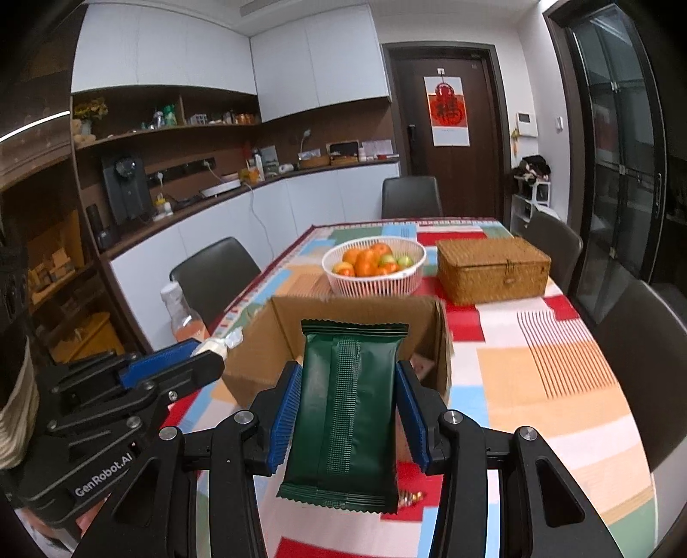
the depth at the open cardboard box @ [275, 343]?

37.2 cm

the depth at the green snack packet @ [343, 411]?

10.8 cm

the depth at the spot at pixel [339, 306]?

34.2 cm

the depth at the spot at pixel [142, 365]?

11.6 cm

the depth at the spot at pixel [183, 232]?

103.0 cm

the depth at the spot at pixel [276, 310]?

37.2 cm

